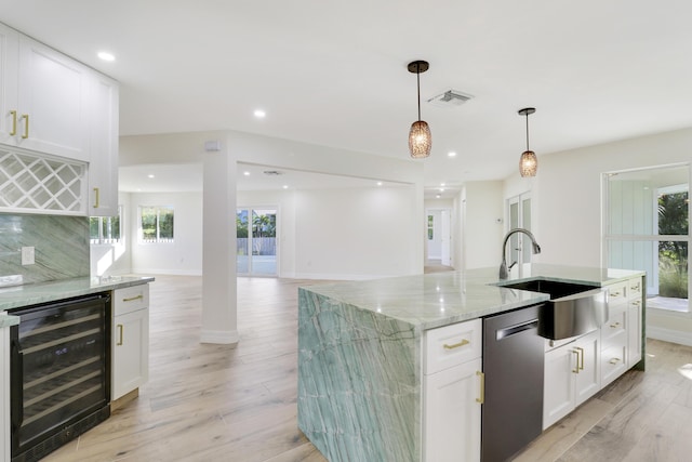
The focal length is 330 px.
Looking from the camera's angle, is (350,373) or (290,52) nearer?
(350,373)

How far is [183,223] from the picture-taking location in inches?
379

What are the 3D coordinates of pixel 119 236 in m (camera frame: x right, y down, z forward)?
(-6.47, 0.15, 9.48)

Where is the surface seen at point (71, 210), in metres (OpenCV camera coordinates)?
(-1.94, -0.15, 2.35)

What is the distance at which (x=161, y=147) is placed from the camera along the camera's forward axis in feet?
13.1

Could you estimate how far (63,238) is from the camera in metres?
2.54

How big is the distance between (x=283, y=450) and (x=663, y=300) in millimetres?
4835

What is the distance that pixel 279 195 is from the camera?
923 centimetres

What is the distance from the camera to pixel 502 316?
1614 millimetres

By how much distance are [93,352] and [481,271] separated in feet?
9.76

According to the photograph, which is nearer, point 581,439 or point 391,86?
point 581,439

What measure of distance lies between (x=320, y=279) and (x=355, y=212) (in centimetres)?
200

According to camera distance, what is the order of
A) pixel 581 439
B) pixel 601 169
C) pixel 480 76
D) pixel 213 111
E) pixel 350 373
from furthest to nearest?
1. pixel 601 169
2. pixel 213 111
3. pixel 480 76
4. pixel 581 439
5. pixel 350 373

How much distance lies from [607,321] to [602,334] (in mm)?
125

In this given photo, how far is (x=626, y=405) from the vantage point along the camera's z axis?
96.7 inches

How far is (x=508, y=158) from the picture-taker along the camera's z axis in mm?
5500

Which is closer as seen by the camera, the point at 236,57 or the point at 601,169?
the point at 236,57

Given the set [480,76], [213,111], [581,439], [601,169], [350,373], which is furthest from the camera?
[601,169]

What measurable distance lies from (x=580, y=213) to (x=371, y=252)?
4778 mm

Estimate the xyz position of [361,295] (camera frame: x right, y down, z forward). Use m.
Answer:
(0.09, 0.35, 1.81)

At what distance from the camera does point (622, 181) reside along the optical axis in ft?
14.7

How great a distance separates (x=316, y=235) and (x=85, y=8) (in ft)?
24.0

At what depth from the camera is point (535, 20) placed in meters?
1.88
